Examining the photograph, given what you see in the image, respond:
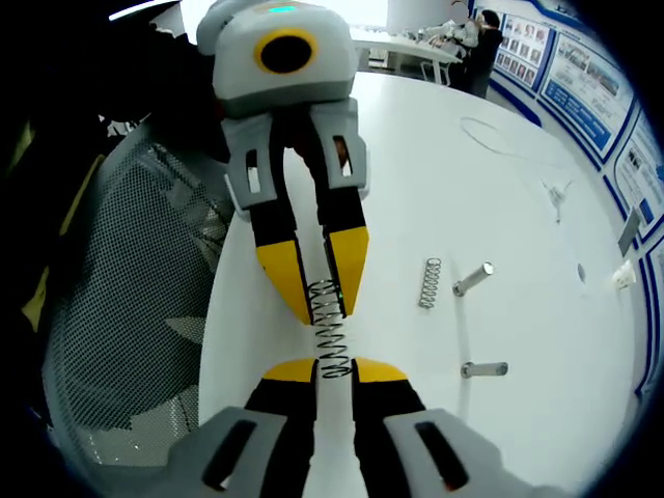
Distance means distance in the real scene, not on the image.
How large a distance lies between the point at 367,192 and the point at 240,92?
3.56 inches

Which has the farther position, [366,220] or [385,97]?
[385,97]

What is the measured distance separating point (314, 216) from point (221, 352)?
17.6 centimetres

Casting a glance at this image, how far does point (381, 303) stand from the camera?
0.654 ft

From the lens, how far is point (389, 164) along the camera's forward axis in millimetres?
286

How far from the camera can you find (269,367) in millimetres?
172

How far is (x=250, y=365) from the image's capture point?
17.2 cm

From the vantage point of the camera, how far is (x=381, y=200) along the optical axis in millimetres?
255

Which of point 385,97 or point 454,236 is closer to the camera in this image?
point 454,236

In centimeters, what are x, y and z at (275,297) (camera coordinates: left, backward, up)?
(5.8, -20.2, -3.9)

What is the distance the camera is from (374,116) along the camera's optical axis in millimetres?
355

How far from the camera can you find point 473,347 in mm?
176

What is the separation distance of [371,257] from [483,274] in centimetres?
11.2

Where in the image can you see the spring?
(329, 329)

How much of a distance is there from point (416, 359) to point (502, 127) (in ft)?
2.137

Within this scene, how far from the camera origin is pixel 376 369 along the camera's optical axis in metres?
0.089

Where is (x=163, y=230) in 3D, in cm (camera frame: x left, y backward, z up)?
(18.9, -18.4, 2.8)

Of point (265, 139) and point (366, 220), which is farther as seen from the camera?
point (366, 220)
